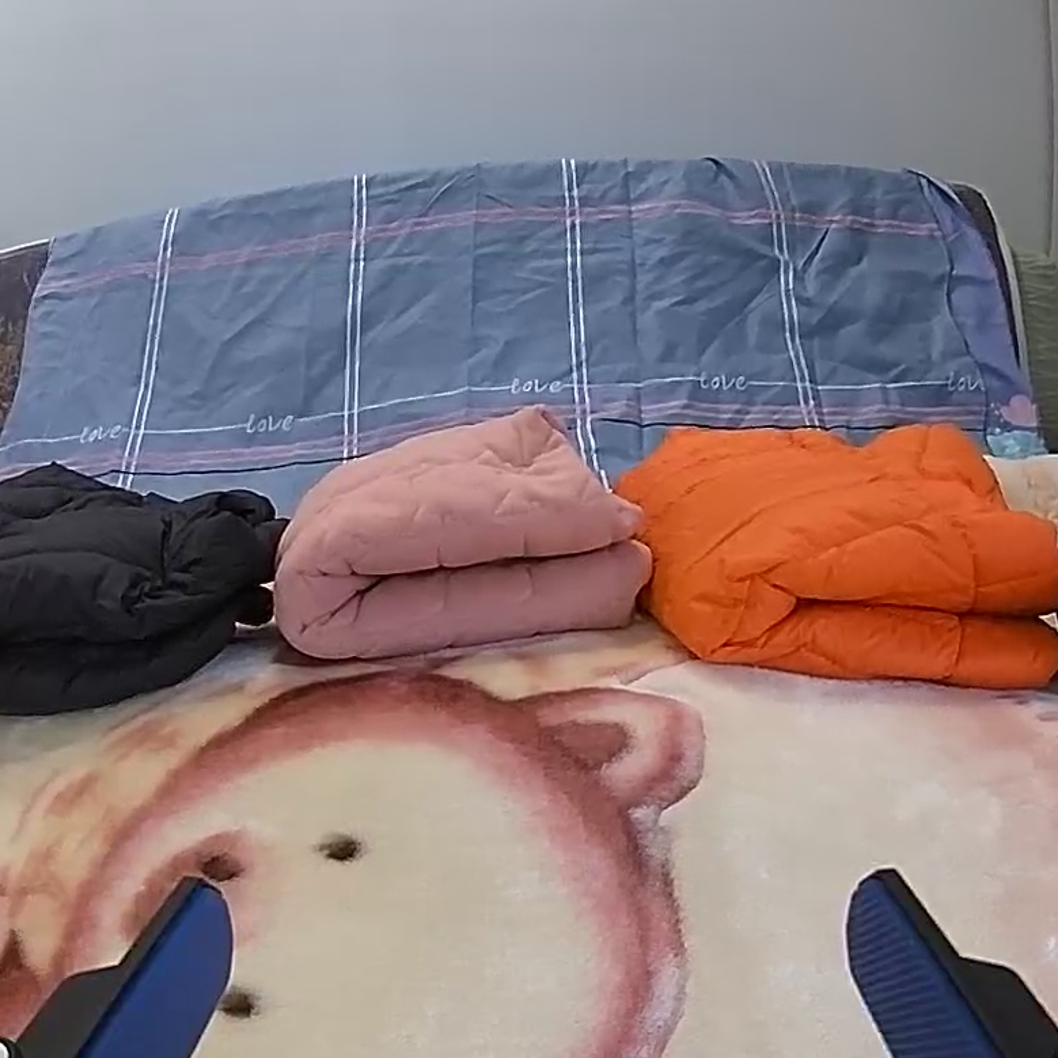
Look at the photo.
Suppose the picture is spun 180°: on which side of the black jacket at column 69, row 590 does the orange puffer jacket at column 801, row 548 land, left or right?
left
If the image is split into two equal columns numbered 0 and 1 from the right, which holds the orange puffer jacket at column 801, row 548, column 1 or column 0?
column 0
